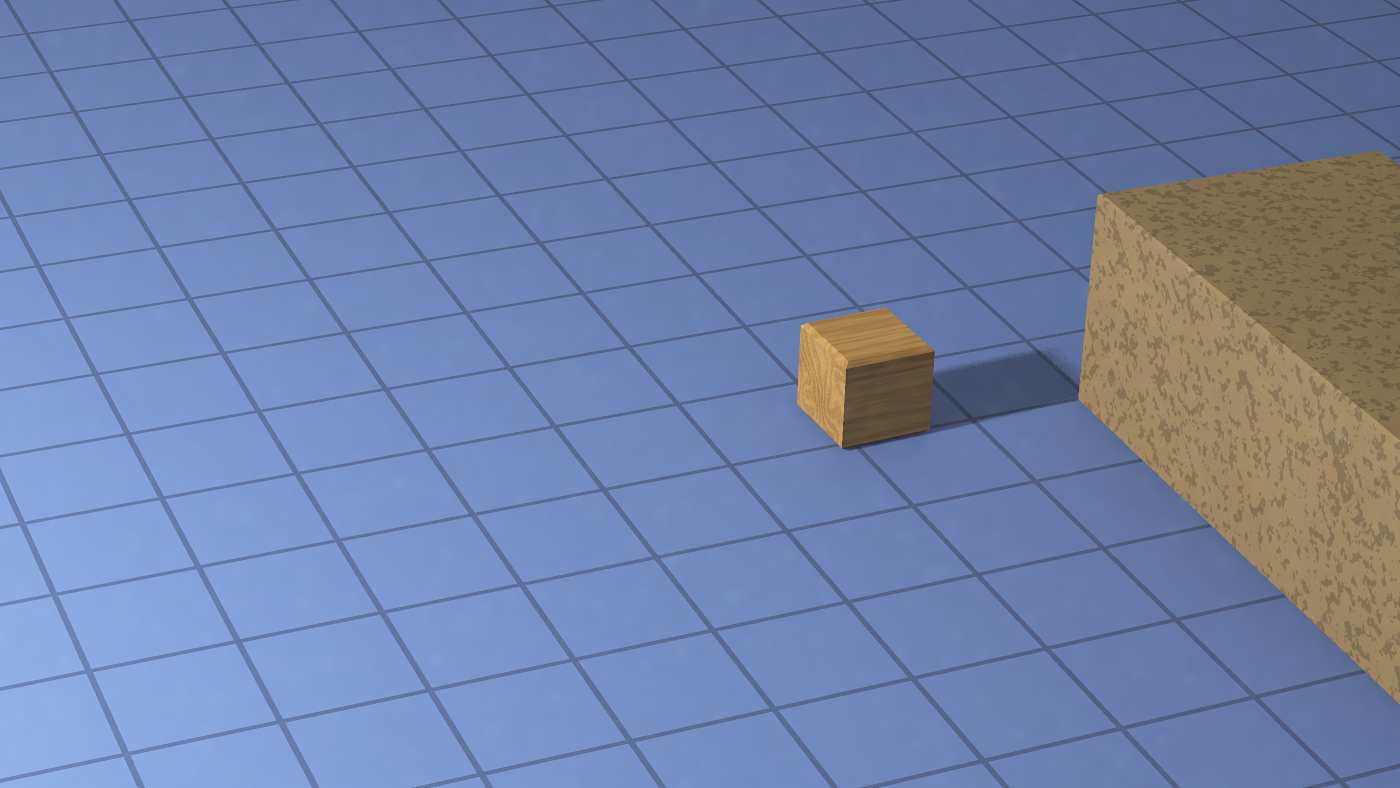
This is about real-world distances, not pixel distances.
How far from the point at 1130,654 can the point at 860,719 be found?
75mm

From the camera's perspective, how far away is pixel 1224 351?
31.77 inches

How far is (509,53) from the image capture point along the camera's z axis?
1106 millimetres

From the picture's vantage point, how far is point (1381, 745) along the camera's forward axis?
2.434 feet

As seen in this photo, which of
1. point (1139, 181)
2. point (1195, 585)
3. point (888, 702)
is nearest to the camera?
point (888, 702)

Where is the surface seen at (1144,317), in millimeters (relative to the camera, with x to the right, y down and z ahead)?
(120, -21, 844)

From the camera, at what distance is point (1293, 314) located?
0.80 meters

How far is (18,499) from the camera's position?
2.711ft

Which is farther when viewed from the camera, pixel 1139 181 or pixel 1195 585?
pixel 1139 181

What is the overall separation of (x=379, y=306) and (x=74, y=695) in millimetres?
215

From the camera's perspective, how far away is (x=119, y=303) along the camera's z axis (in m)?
0.93

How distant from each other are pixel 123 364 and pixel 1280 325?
33.0 centimetres

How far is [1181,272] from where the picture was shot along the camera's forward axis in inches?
32.34

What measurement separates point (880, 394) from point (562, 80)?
0.27m

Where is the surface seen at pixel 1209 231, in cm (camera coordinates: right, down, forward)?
(13.7, -4.4, 83.8)

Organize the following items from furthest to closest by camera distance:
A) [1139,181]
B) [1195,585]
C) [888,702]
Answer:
[1139,181] → [1195,585] → [888,702]

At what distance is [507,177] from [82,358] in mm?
175

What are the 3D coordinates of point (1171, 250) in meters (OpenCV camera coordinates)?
(0.125, -0.038, 0.827)

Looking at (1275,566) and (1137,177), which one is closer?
(1275,566)

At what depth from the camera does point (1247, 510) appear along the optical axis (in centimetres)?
80.9

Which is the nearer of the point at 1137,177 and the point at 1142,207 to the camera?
the point at 1142,207

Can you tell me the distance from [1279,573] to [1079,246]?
204mm

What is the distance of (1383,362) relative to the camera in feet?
2.54
